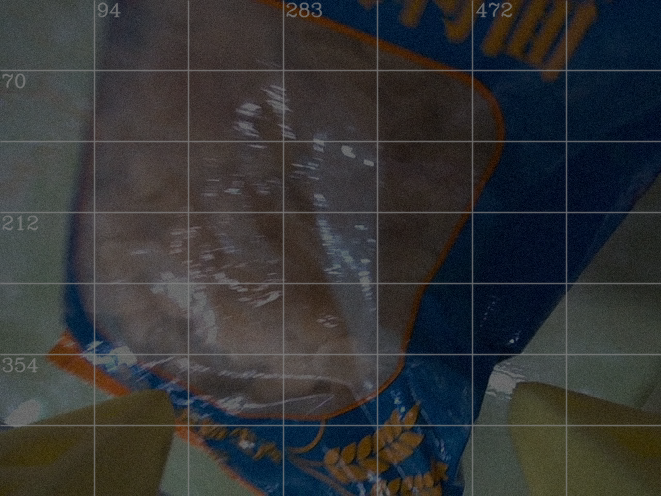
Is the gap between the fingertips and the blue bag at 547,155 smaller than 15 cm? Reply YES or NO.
YES
